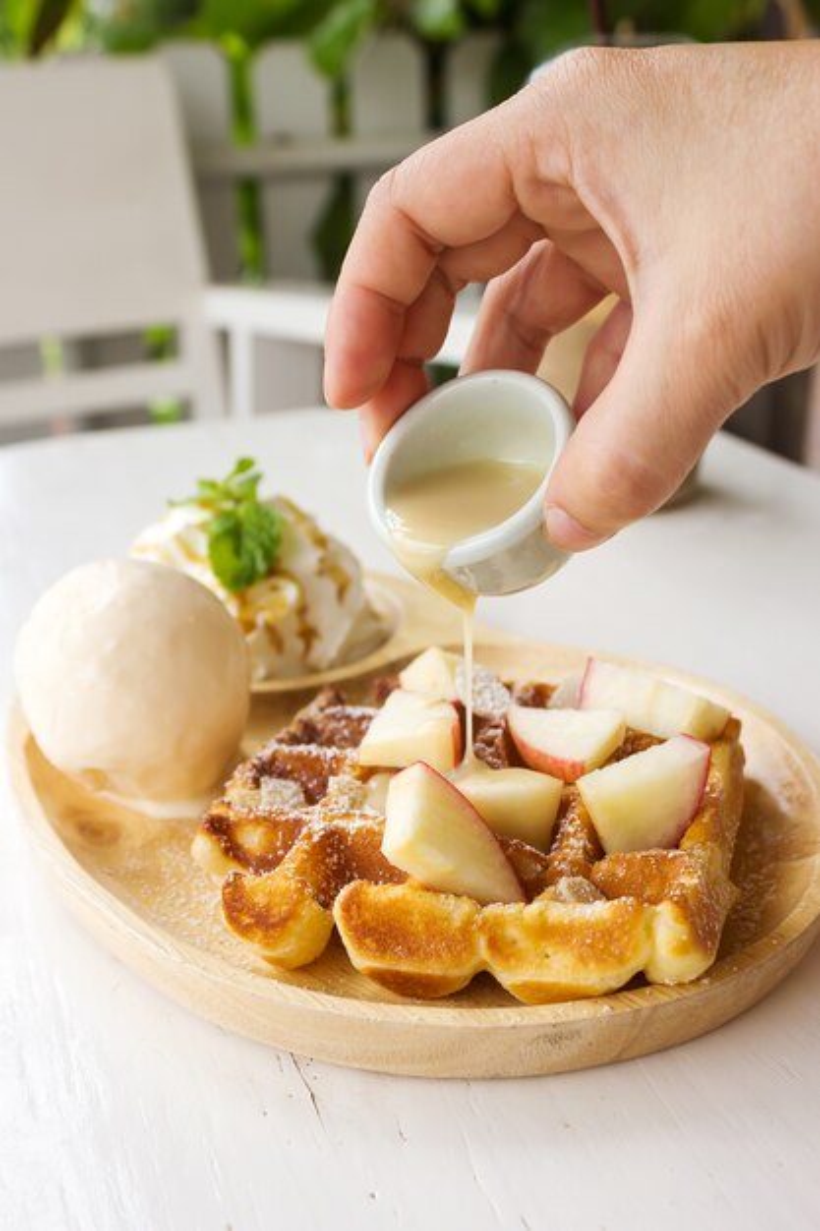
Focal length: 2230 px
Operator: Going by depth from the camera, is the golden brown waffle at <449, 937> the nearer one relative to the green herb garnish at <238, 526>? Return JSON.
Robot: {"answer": true}
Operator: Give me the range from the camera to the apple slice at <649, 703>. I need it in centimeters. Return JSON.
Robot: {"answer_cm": 56.0}
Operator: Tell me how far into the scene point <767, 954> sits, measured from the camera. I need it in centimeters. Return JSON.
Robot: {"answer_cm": 49.7}
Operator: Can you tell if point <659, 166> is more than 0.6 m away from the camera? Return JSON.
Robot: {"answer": false}
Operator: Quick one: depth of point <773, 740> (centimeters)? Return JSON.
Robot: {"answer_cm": 58.5}
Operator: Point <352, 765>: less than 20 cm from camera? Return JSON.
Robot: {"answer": false}
